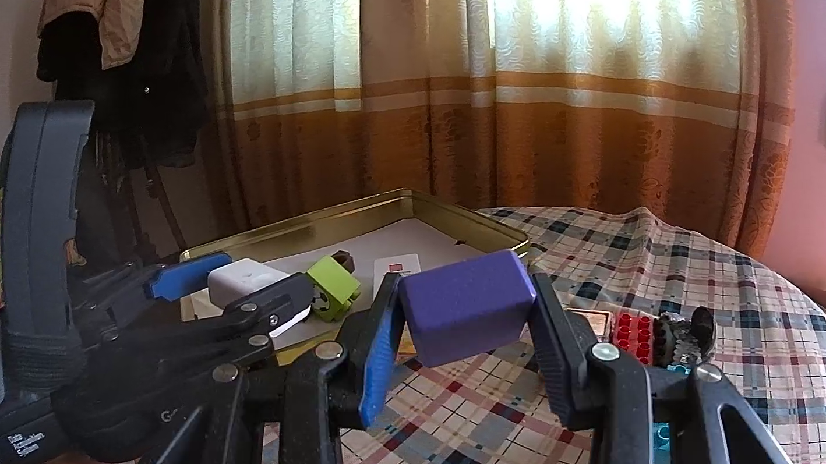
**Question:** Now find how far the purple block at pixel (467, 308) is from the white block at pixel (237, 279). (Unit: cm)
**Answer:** It comes to 12.7 cm.

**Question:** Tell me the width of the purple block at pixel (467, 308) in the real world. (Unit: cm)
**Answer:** I'd put it at 3.7 cm.

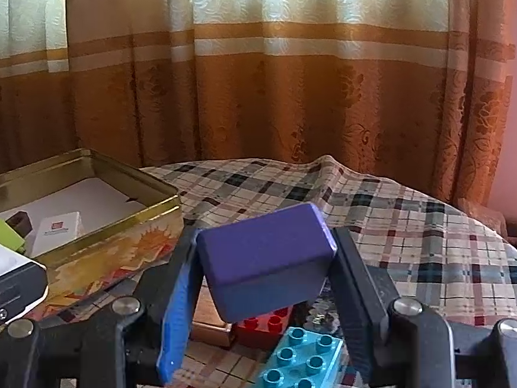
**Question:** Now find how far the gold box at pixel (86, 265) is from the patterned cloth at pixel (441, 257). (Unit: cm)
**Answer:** It comes to 28.8 cm.

